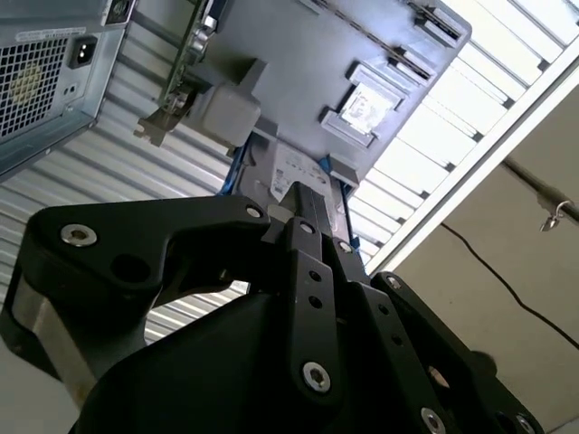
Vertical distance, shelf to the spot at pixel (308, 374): 313 millimetres.
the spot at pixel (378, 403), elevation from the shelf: 310 millimetres.
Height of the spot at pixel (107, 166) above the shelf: 0 millimetres.
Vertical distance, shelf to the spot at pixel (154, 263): 295 millimetres.
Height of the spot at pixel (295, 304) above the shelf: 295 millimetres.
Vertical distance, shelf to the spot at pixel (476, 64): 0 millimetres.
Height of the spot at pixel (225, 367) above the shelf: 311 millimetres.
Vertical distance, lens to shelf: 351 millimetres.
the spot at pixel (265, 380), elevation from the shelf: 311 millimetres.
